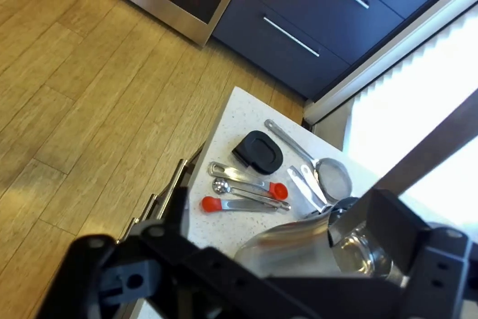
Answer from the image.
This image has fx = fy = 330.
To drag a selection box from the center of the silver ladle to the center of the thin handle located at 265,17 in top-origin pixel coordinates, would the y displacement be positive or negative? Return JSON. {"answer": "negative"}
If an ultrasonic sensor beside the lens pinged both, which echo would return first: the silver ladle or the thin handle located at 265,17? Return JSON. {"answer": "the silver ladle"}
